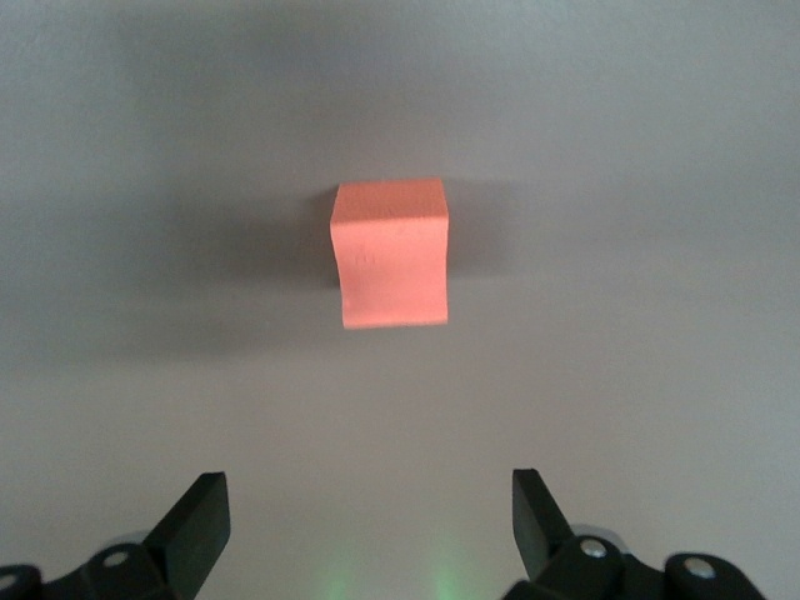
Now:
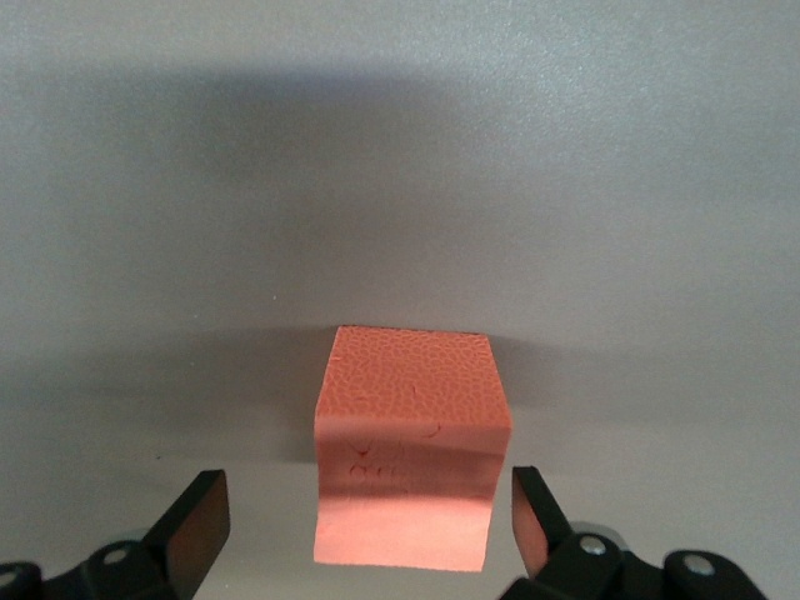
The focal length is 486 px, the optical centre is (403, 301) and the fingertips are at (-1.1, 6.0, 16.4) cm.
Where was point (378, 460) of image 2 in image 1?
[371, 251]
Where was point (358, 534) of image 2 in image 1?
[367, 303]
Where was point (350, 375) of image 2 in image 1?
[349, 206]
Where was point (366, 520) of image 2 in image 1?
[371, 293]
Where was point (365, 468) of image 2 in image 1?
[364, 257]
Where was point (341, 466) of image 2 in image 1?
[350, 258]
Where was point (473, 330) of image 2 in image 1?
[431, 175]
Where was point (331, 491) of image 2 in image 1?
[346, 276]
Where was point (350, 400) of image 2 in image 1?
[350, 216]
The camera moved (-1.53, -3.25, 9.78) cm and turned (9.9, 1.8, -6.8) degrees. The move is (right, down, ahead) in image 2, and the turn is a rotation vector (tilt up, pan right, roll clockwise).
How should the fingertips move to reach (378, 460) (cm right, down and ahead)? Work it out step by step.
In image 1: (371, 251)
Lens distortion: small
With the camera's turn undone = (371, 251) rotated by (-9.9, -1.8, 6.8) degrees = (357, 331)
Parallax in y = 331 - 460 = -129 px
Pixels from centre = 331 - 301 = 30 px
Depth = (focal length · move down - pixels from centre · move ahead) / parallax = (486 · (-3.25) - 30 · 9.78) / (-129) = (-1579.5 - 293.4) / (-129) = -1872.9 / (-129) = 14.5 cm
Right of the camera = (x - centre x) · depth / focal length = (378 - 403) · 14.5 / 486 = -0.7 cm
Down from the camera = (y - centre y) · depth / focal length = (460 - 301) · 14.5 / 486 = 4.7 cm
Offset = (right, down, depth) - fingertips = (-0.7, 4.7, 14.5) - (-1.1, 6.0, 16.4) = (0.4, -1.3, -1.9) cm
Between the fingers? maybe
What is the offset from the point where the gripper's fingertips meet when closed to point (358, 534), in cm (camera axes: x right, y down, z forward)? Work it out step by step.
In image 1: (367, 303)
Lens distortion: small
With the camera's turn undone = (367, 303) rotated by (-9.9, -1.8, 6.8) degrees = (346, 382)
Parallax in y = 382 - 534 = -152 px
Pixels from centre = 382 - 301 = 81 px
Depth = (focal length · move down - pixels from centre · move ahead) / parallax = (486 · (-3.25) - 81 · 9.78) / (-152) = (-1579.5 - 792.18) / (-152) = -2371.68 / (-152) = 15.6 cm
Right of the camera = (x - centre x) · depth / focal length = (358 - 403) · 15.6 / 486 = -1.4 cm
Down from the camera = (y - centre y) · depth / focal length = (534 - 301) · 15.6 / 486 = 7.5 cm
Offset = (right, down, depth) - fingertips = (-1.4, 7.5, 15.6) - (-1.1, 6.0, 16.4) = (-0.3, 1.5, -0.8) cm
Between the fingers? maybe
